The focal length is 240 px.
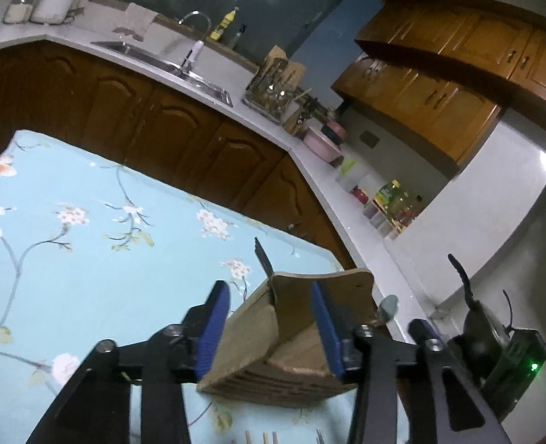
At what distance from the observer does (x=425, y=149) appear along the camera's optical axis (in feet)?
3.141

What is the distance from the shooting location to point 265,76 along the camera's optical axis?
1.209 m

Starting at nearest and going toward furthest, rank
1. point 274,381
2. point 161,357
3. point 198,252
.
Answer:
1. point 161,357
2. point 274,381
3. point 198,252

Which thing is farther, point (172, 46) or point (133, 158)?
point (172, 46)

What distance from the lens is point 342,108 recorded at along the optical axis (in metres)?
1.783

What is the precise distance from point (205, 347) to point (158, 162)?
1.160 meters

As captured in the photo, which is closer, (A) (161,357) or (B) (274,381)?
(A) (161,357)

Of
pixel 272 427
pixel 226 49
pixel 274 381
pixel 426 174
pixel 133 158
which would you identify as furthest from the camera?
pixel 226 49

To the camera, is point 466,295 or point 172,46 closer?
point 466,295

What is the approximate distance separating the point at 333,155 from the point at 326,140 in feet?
0.369

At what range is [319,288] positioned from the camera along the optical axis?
11.3 centimetres

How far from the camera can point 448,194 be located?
2.449ft

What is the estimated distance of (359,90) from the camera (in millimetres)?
1299

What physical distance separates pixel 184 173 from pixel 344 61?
4.830 ft

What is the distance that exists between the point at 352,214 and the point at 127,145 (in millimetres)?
1062

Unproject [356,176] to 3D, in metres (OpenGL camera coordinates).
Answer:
(0.442, 0.242, -1.199)

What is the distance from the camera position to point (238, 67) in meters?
1.284

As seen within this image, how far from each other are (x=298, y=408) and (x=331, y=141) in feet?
4.964

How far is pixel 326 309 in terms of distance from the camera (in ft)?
0.314

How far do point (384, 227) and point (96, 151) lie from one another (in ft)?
4.624

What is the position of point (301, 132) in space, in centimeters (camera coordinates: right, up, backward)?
(19.8, 61.7, -156.5)

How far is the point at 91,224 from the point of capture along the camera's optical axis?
244mm

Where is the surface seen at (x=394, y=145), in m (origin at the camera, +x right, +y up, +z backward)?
(0.762, 0.482, -1.318)
